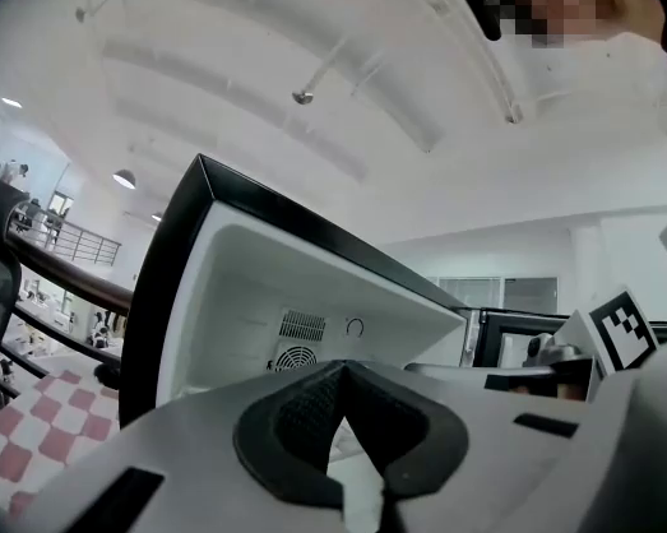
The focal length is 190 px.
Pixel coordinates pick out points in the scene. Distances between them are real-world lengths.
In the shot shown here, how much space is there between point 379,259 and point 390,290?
30 millimetres

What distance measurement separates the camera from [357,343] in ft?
1.274

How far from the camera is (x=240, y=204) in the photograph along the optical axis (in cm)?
9.2

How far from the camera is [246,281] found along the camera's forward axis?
0.278 m

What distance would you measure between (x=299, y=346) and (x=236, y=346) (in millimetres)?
103

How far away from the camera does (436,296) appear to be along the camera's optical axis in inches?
7.68

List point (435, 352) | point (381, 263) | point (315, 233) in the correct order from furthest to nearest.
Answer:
point (435, 352) → point (381, 263) → point (315, 233)

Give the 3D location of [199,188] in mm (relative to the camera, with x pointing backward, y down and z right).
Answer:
(-81, -38, -65)

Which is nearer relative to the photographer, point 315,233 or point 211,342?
point 315,233

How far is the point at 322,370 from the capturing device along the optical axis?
3.51 inches

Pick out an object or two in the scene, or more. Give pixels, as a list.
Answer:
- white ceiling (320,60)

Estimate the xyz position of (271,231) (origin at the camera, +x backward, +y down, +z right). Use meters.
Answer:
(-0.102, -0.019, -0.034)

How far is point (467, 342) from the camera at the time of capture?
0.262 meters

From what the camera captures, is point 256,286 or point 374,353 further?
point 374,353

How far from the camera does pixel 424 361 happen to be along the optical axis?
1.020 feet

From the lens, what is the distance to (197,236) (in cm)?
8.1

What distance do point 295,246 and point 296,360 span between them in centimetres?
26.7

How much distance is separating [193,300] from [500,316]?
36.3 cm
